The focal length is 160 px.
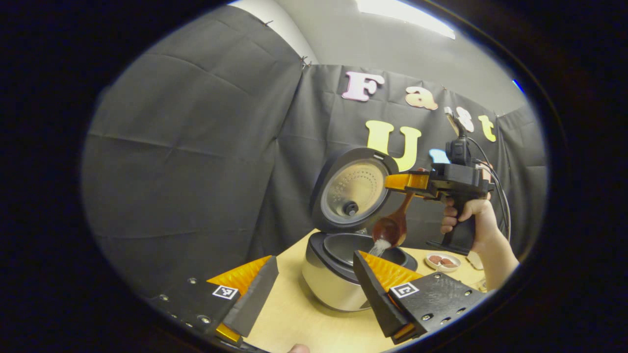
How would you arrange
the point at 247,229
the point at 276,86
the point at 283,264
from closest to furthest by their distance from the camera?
the point at 283,264, the point at 247,229, the point at 276,86

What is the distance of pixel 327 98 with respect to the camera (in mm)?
1004

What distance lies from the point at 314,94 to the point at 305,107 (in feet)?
0.542

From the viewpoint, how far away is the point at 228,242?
63.7 centimetres

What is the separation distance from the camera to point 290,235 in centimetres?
91.9

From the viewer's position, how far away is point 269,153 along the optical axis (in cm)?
88.5

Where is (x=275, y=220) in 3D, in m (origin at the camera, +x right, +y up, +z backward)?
(-0.233, -0.299, -0.927)

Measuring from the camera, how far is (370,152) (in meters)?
0.366

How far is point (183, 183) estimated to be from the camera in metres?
0.452

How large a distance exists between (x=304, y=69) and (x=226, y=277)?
155.4 cm

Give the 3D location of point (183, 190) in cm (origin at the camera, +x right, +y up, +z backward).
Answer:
(-50.1, -5.4, -45.2)

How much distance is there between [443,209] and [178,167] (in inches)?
56.28

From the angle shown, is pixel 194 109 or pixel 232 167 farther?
pixel 232 167

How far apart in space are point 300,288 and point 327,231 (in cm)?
21.0

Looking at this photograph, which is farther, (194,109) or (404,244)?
(404,244)

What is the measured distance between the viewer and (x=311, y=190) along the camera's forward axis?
0.931 m

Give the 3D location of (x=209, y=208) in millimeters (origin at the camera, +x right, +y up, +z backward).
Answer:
(-448, -144, -561)

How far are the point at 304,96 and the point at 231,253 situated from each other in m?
1.236

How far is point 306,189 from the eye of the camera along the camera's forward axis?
0.937m

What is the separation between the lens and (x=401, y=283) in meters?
0.070

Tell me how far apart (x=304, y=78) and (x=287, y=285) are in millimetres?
1458

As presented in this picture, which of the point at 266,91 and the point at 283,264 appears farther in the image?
the point at 266,91

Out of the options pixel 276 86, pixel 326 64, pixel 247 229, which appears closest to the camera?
pixel 247 229
